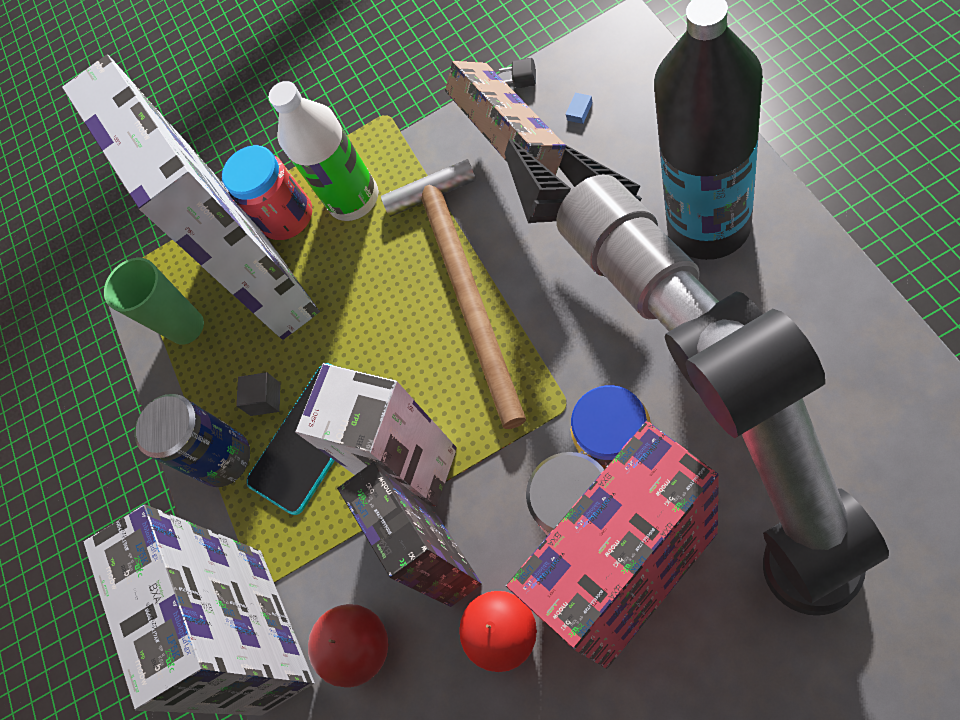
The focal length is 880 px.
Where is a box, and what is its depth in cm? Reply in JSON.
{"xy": [501, 113], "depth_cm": 91.3}
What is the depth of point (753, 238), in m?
0.922
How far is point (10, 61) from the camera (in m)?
2.291
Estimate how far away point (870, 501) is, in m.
0.796
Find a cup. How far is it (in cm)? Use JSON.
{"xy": [158, 306], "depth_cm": 95.6}
